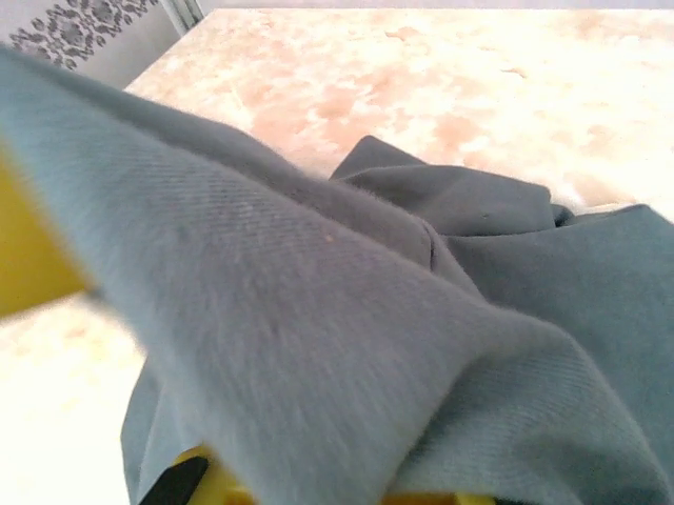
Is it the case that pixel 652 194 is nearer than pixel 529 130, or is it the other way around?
pixel 652 194

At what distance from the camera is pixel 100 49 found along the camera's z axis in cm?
61.2

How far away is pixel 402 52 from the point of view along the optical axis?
1.510 feet

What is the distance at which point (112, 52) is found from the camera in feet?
2.05

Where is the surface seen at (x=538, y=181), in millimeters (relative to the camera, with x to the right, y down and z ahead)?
(153, -58, 313)

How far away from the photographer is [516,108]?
0.36 meters

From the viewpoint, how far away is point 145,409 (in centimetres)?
27.0

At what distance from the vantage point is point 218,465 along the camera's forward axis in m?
0.06

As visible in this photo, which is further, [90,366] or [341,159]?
[341,159]

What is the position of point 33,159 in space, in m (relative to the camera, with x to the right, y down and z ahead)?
(-0.043, -0.014, 0.058)

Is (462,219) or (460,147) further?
(460,147)

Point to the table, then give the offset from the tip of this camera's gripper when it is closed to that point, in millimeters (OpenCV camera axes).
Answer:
(421, 84), offset (85, -210, 325)

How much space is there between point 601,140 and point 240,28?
0.51 m

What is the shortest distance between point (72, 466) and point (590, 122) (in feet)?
1.51

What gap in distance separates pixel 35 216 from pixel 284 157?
14.20 inches

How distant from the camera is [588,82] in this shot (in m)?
0.36

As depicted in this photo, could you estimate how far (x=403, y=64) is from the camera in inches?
17.56

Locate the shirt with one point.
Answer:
[348,348]

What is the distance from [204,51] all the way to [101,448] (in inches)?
20.85
